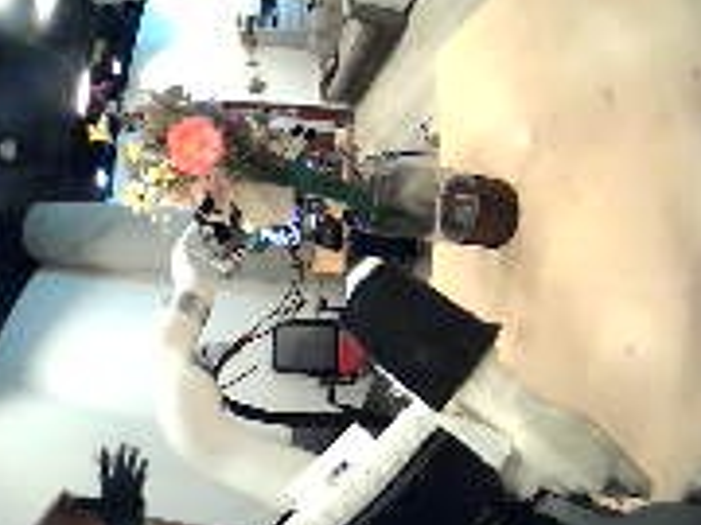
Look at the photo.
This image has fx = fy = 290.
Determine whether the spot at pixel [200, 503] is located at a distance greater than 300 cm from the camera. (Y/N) N
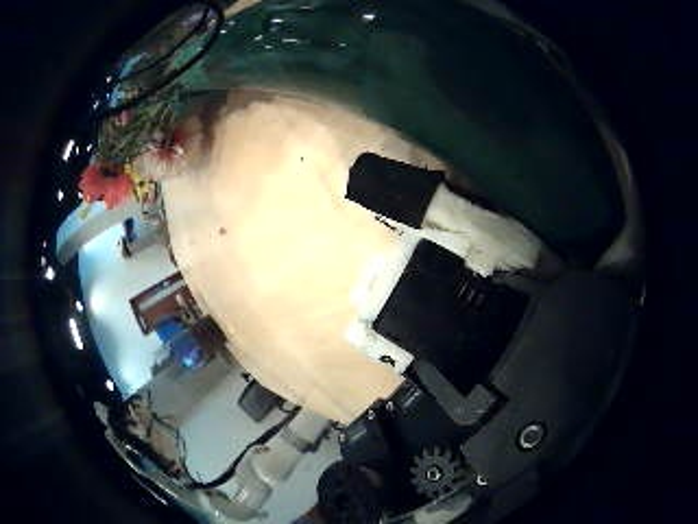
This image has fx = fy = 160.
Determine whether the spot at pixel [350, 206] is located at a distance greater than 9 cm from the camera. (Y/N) N
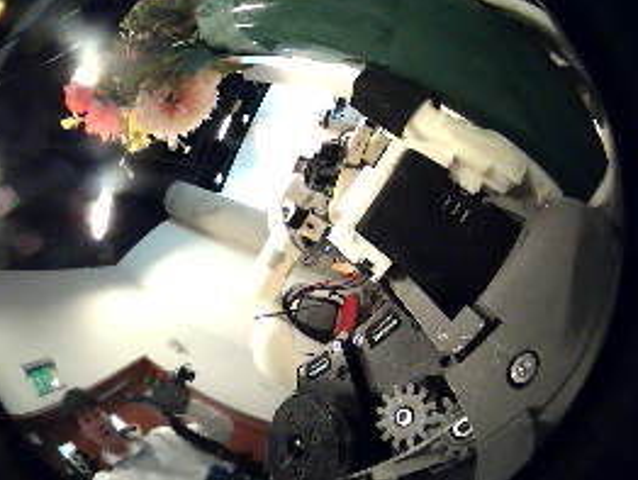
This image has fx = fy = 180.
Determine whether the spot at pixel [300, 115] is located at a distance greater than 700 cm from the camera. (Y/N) N
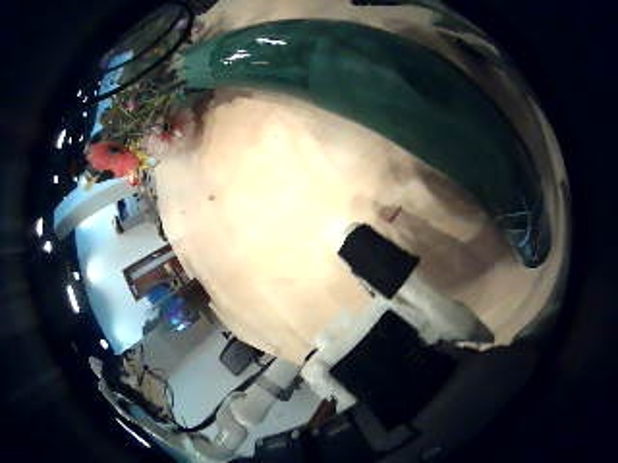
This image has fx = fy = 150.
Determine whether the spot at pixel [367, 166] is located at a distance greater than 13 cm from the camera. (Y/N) N
